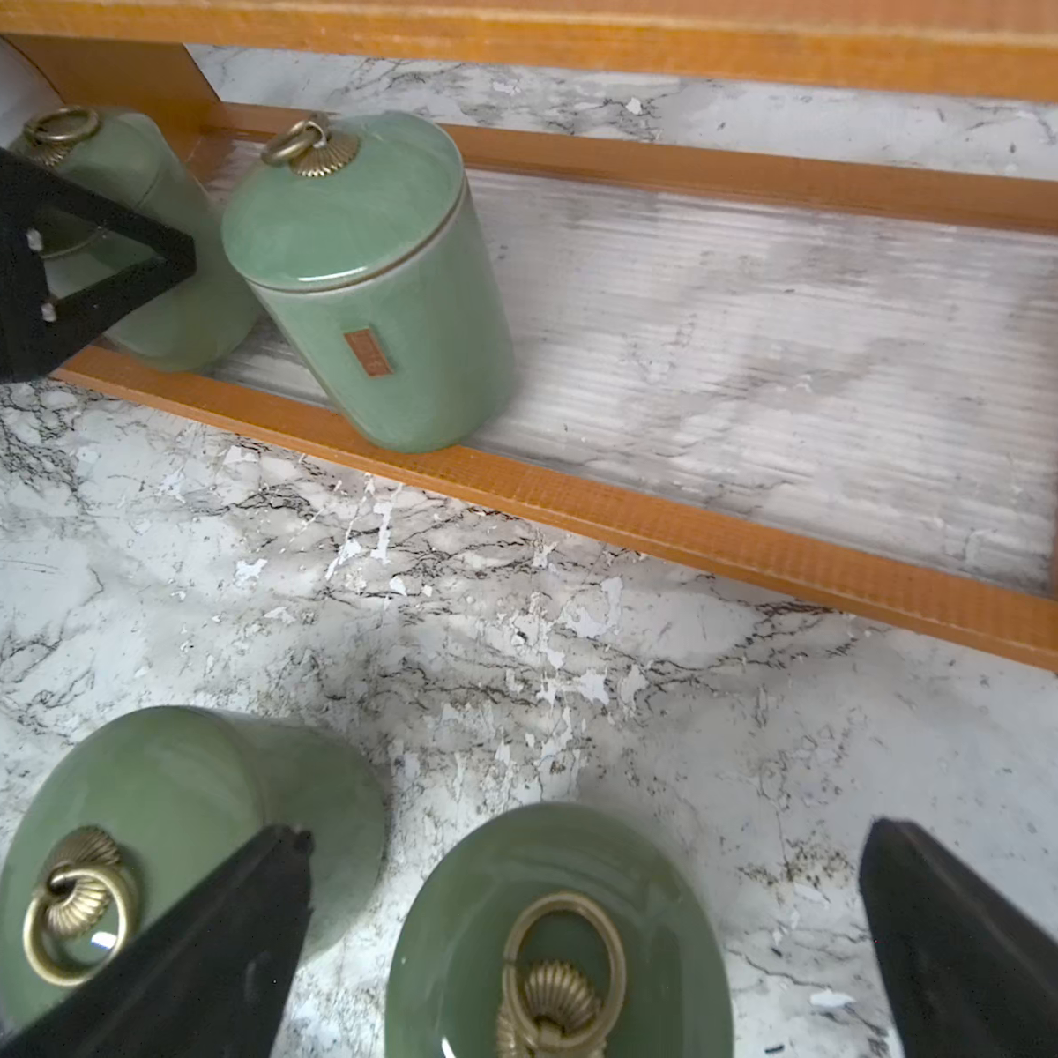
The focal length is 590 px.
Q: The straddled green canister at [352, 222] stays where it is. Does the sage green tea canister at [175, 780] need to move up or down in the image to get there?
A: Up.
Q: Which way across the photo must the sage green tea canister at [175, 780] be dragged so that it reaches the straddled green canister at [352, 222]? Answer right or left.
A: Right.
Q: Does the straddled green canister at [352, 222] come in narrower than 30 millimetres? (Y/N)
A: N.
